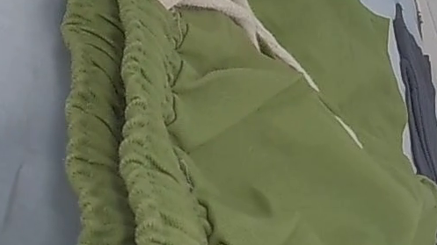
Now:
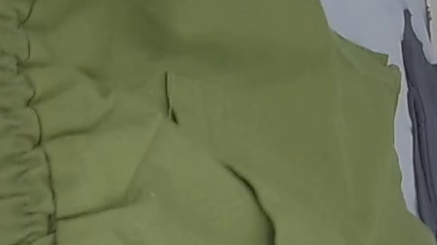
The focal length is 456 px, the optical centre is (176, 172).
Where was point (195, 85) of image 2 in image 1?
out of view
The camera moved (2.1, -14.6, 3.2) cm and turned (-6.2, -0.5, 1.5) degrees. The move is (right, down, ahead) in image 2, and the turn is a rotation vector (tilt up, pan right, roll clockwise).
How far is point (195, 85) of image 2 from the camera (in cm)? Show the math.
In image 1: out of view, so can't triangulate
Estimated depth ~ 16.5 cm
